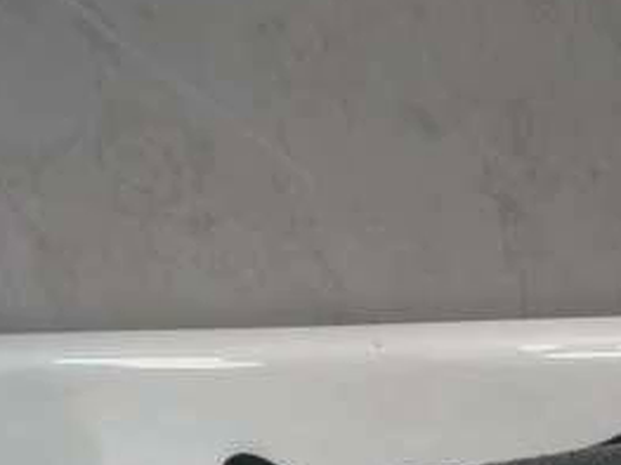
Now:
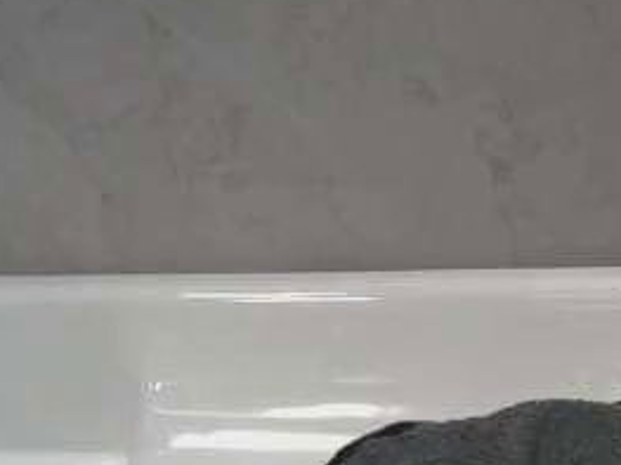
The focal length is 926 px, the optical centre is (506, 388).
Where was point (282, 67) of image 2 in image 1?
[256, 93]
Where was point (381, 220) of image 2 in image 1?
[371, 265]
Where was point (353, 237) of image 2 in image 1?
[338, 284]
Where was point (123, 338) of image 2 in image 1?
[73, 412]
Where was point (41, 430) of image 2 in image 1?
out of view
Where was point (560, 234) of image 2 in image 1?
[573, 278]
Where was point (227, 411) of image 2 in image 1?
out of view
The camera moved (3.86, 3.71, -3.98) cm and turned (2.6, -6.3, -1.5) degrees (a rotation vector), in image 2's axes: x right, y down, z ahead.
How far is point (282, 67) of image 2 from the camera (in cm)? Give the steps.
In image 1: (256, 93)
Lens distortion: small
Corrected for the turn = (256, 93) rotated by (-2.6, 6.3, 1.5) degrees = (372, 140)
Disparity in x = 372 - 282 = 90 px
Pixels from centre = 372 - 506 = -134 px
Depth = (focal length * move right - pixels from centre * move ahead) / disparity = (926 * 3.86 - (-134) * (-3.98)) / 90 = (3574.36 - 533.32) / 90 = 3041.04 / 90 = 33.8 cm
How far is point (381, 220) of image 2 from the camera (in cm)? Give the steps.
In image 1: (371, 265)
Lens distortion: small
Corrected for the turn = (371, 265) rotated by (-2.6, 6.3, 1.5) degrees = (477, 306)
Disparity in x = 477 - 381 = 96 px
Pixels from centre = 477 - 506 = -29 px
Depth = (focal length * move right - pixels from centre * move ahead) / disparity = (926 * 3.86 - (-29) * (-3.98)) / 96 = (3574.36 - 115.42) / 96 = 3458.94 / 96 = 36.0 cm
